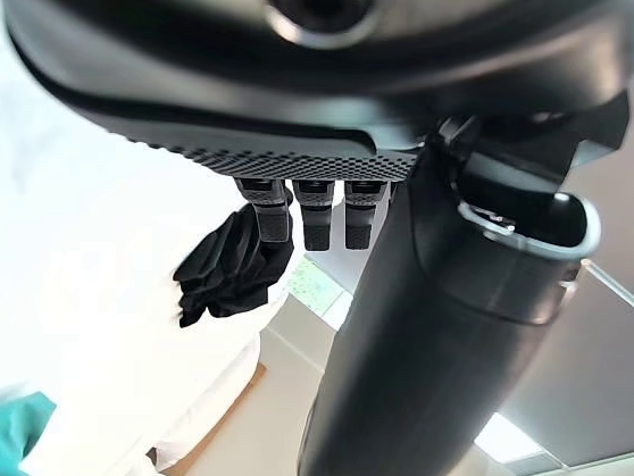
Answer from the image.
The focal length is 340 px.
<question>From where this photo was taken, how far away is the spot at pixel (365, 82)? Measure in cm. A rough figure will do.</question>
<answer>approx. 5 cm</answer>
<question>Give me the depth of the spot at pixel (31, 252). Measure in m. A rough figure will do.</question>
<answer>approx. 0.28 m</answer>
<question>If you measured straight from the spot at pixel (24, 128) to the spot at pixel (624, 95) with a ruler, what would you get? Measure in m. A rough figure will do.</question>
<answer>approx. 0.35 m</answer>
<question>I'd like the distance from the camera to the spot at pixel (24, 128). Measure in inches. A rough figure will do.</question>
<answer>approx. 11 in</answer>
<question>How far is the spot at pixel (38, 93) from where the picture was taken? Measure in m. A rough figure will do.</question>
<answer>approx. 0.29 m</answer>
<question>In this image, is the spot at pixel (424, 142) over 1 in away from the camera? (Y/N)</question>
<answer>Y</answer>
